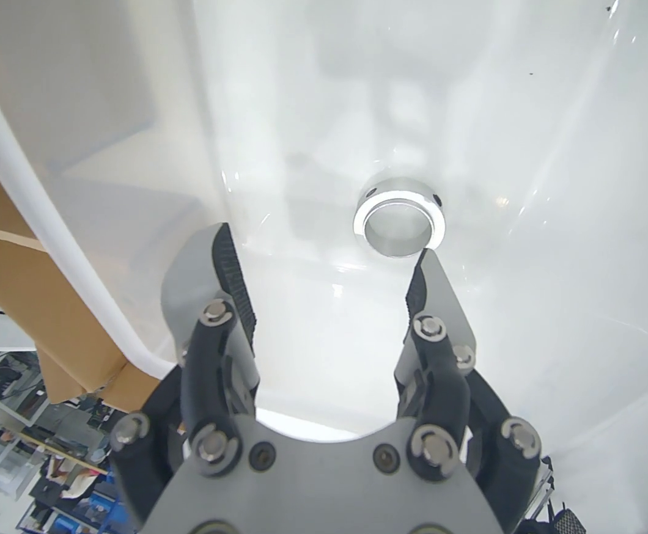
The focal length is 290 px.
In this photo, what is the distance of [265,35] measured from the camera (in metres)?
0.122

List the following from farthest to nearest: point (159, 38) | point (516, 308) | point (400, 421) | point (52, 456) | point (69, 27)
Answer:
point (52, 456), point (516, 308), point (159, 38), point (69, 27), point (400, 421)

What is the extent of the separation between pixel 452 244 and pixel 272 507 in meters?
0.156

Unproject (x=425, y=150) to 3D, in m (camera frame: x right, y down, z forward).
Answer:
(0.050, -0.057, 0.139)

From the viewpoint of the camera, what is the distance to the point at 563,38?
9.9 centimetres

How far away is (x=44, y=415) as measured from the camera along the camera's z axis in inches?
115.12

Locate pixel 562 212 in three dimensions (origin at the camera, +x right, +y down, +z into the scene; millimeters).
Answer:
(122, -28, 144)

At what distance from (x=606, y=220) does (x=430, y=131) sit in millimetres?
103

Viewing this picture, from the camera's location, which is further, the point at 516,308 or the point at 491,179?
the point at 516,308

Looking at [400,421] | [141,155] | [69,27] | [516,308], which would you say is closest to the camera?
[400,421]

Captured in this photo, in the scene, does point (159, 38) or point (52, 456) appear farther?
point (52, 456)

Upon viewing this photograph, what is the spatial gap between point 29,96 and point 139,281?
0.089 m

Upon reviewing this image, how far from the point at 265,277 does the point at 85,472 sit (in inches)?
164.95

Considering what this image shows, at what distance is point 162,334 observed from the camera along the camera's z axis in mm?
162

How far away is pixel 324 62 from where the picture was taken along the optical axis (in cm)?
12.4

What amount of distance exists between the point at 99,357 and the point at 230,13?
0.436 metres

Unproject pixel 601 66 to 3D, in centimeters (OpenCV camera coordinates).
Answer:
(10.9, -7.8, 10.1)

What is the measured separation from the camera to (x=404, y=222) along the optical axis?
165mm

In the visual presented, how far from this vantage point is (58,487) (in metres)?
2.632

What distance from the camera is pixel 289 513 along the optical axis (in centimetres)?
5.2

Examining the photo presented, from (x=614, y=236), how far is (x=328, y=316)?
18.9cm

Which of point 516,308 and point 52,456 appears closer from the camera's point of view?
point 516,308

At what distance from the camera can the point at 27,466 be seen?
2.701 meters
